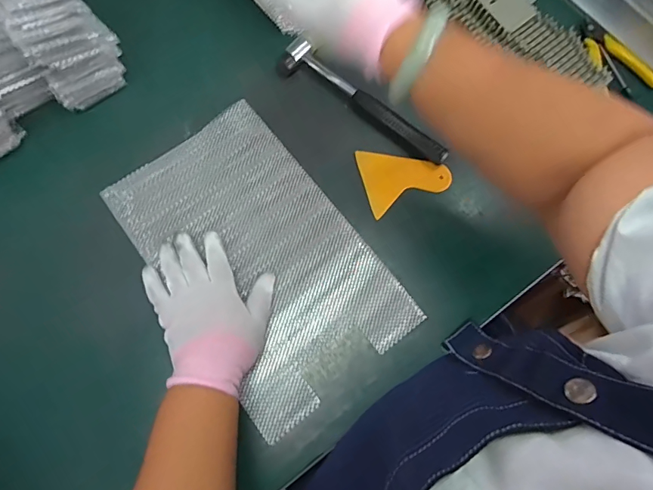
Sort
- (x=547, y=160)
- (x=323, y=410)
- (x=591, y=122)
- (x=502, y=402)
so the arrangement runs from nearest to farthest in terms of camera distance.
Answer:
(x=502, y=402) < (x=591, y=122) < (x=547, y=160) < (x=323, y=410)

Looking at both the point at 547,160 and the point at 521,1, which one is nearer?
the point at 547,160

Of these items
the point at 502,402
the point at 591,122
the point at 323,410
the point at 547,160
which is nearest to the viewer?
the point at 502,402

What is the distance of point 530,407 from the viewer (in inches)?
9.22

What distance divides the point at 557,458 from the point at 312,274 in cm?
29.9

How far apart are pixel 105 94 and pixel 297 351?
383 millimetres

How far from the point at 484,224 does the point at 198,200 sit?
32.5 centimetres

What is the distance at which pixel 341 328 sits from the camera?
44.7 cm

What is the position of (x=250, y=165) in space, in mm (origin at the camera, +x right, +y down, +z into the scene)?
(-88, -92, 496)

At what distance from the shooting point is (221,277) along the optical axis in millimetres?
441

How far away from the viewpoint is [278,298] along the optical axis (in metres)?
0.45

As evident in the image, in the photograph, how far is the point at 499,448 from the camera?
0.727ft

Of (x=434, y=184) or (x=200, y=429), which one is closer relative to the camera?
(x=200, y=429)

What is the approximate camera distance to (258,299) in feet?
1.42

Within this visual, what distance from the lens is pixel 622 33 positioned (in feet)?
1.76

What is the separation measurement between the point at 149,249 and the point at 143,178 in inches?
3.35

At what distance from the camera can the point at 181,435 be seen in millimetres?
344

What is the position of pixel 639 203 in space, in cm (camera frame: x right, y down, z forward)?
(17.8, -2.4, 24.3)

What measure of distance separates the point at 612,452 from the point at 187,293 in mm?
368

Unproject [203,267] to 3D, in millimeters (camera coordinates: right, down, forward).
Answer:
(-128, 23, 446)

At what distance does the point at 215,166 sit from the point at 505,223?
337 mm

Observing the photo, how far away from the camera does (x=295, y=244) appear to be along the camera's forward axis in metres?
0.47
